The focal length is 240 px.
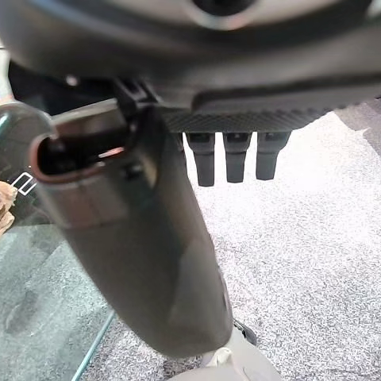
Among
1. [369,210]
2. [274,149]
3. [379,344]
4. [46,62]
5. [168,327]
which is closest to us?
[46,62]

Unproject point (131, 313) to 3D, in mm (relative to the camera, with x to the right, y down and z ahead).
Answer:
(-17, 37, 72)

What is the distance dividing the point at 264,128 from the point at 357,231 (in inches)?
24.23

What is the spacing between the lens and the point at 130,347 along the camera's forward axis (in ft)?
1.693

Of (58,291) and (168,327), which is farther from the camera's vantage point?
(58,291)

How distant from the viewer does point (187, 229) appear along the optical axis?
2.62 inches

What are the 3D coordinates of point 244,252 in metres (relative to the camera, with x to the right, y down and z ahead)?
(0.131, 0.147, 0.551)

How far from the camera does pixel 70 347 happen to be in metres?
0.523

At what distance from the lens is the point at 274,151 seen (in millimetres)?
119

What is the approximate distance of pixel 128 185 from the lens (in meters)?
0.053

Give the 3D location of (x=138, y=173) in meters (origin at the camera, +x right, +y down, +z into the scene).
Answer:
(-0.011, -0.004, 0.053)

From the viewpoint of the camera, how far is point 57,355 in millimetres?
518

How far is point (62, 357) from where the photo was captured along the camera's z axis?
51.6 cm

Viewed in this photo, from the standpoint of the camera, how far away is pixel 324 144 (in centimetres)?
65.5

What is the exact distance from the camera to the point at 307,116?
0.234 ft

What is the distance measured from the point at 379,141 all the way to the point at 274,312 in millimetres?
570

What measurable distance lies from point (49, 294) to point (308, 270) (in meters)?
0.593

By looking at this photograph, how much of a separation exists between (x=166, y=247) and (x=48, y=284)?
634 mm

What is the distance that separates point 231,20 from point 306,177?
648mm

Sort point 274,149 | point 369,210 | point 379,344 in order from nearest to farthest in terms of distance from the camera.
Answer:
1. point 274,149
2. point 379,344
3. point 369,210

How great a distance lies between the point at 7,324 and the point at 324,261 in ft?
2.370

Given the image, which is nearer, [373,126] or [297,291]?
[297,291]
